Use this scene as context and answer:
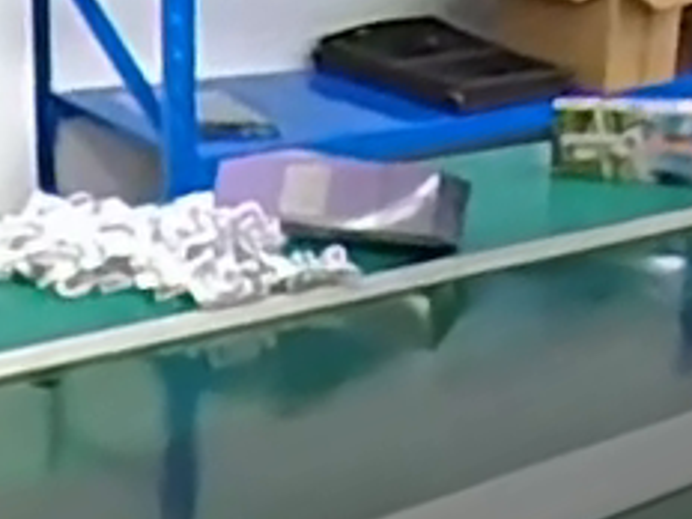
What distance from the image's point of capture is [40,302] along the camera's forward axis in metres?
1.420

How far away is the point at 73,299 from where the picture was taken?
4.685ft

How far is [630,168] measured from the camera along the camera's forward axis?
1.935m

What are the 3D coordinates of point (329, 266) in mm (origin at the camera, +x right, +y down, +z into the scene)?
(-14, 7, 1477)

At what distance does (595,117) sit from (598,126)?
0.040 feet

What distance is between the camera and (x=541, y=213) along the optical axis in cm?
198.2

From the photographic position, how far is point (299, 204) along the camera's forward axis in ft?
5.307

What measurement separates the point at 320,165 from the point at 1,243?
12.07 inches

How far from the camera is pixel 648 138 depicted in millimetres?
1918

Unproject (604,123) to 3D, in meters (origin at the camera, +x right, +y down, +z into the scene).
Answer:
(0.296, -0.156, 1.936)

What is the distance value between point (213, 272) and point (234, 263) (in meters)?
0.026

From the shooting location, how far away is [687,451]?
1.607 m

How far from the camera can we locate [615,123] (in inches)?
76.02

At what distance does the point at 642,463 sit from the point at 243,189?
470 mm

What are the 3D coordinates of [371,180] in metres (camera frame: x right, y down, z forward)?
(0.024, -0.074, 1.588)

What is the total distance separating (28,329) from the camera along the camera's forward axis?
138.8 centimetres
